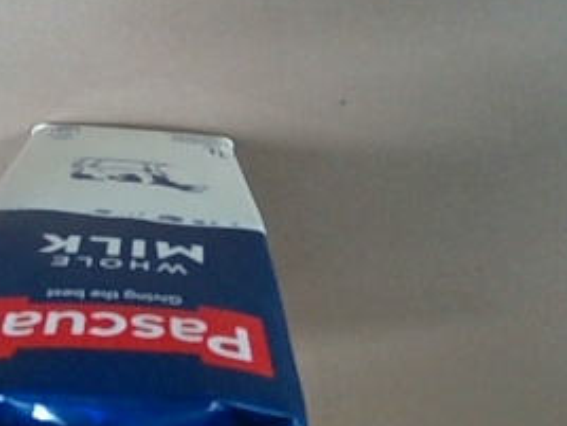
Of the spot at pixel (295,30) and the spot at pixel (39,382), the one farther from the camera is the spot at pixel (295,30).
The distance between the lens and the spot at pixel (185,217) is 0.205 m.
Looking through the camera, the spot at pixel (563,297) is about 0.356 m away.
